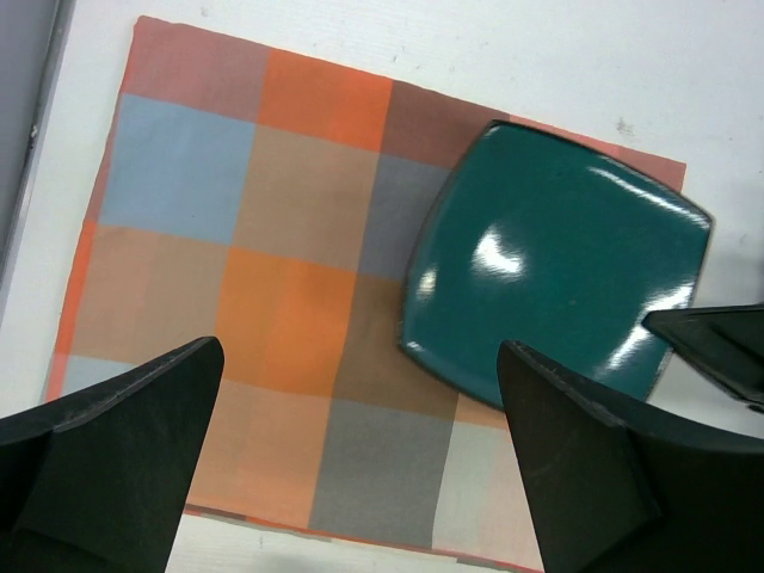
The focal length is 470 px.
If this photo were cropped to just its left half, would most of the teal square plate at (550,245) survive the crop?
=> no
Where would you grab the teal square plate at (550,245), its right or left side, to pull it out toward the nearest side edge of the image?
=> right
